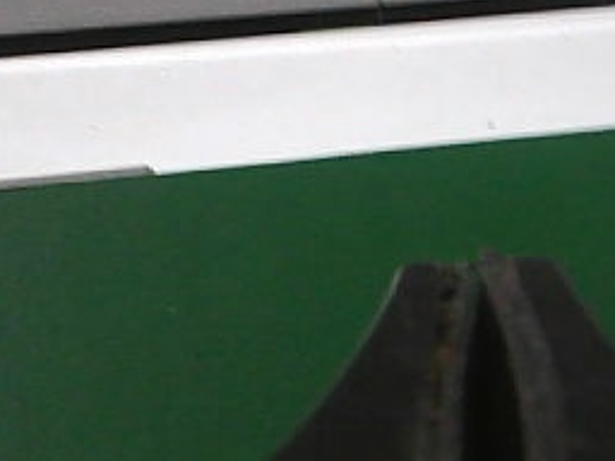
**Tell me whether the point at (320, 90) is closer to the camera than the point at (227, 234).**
No.

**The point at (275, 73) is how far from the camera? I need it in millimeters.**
I'd say 644 millimeters.

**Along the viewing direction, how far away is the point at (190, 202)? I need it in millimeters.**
It's roughly 481 millimeters from the lens.

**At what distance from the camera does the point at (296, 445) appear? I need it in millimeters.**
85 millimeters or so.

